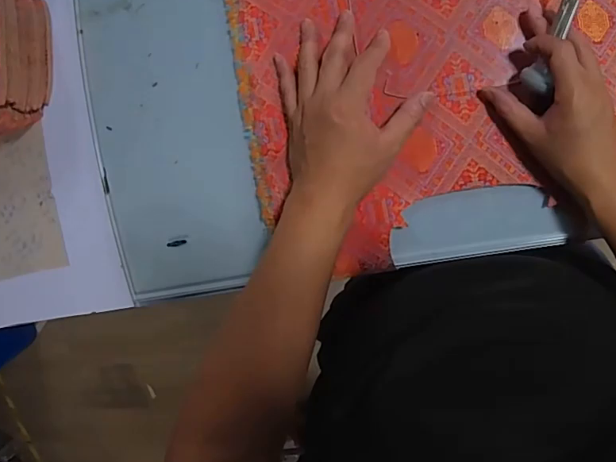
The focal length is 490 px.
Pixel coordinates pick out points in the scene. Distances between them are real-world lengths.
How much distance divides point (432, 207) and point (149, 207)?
0.980ft

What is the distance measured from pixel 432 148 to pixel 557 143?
117 millimetres

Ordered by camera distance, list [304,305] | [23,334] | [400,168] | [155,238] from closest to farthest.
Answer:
[304,305]
[400,168]
[155,238]
[23,334]

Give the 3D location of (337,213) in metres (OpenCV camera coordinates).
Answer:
(0.024, -0.015, 0.410)

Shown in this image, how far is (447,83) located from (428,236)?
0.475 ft

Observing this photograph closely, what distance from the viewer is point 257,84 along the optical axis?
45.7 cm

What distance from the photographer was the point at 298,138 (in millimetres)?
426

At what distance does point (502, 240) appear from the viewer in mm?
440

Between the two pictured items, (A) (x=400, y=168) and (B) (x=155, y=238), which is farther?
(B) (x=155, y=238)

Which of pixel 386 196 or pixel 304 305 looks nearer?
pixel 304 305

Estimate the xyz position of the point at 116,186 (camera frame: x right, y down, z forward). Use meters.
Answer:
(-0.217, -0.054, 0.524)

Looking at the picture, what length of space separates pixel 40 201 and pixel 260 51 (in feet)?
1.139

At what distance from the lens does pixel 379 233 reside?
456mm

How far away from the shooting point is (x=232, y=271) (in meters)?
0.514

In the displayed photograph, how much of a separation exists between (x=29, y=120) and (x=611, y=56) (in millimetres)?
645

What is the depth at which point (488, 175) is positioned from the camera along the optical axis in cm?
42.6

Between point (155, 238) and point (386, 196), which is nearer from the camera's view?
point (386, 196)

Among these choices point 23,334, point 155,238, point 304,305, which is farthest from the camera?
point 23,334

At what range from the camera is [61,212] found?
0.558 metres

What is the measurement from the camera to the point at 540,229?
0.428 m

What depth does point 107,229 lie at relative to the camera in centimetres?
53.6

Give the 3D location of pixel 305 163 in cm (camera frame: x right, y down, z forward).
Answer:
(-0.2, -5.8, 41.7)

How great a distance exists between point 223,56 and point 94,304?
1.103 ft
